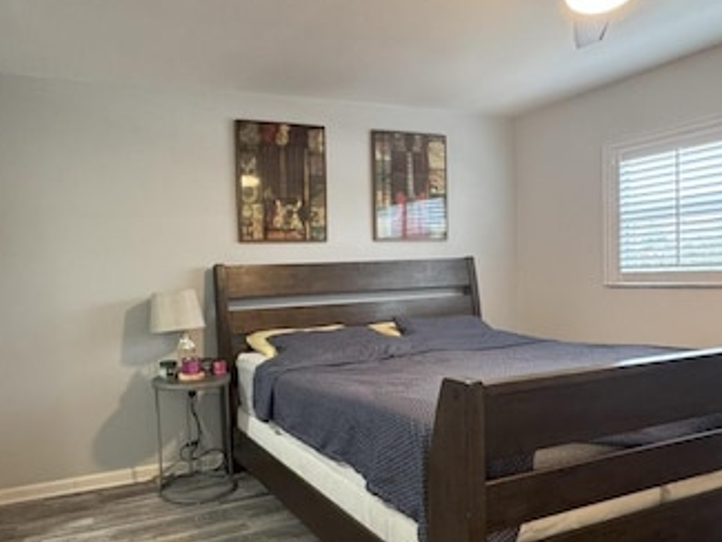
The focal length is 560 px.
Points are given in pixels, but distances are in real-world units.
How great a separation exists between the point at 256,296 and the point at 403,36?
1.72m

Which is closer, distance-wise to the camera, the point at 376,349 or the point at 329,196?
the point at 376,349

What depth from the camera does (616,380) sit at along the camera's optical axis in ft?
5.75

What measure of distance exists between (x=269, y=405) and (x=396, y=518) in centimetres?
122

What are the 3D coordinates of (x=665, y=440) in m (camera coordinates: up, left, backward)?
(-0.56, -0.95, -1.92)

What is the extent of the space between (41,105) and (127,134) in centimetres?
50

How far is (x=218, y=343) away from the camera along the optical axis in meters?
3.45

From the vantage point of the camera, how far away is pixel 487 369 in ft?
9.25

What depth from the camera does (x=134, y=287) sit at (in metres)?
3.29

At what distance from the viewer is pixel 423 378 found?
2.60m

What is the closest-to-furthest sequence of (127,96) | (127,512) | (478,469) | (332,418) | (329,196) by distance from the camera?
(478,469), (332,418), (127,512), (127,96), (329,196)

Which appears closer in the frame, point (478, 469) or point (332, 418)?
point (478, 469)

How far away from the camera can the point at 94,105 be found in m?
3.22

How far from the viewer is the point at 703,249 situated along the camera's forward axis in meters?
3.66

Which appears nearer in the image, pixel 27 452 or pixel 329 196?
pixel 27 452

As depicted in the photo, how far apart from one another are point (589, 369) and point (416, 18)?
185cm

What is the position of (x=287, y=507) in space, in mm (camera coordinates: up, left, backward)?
(-1179, 382, -2681)

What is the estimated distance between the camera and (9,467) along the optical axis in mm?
2880

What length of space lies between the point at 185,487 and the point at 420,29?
283cm

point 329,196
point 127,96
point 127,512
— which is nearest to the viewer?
point 127,512

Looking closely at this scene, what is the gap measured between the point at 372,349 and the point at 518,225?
211cm

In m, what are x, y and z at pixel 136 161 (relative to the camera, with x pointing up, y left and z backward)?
(0.66, 1.40, -3.33)

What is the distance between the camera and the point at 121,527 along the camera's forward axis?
8.63 ft
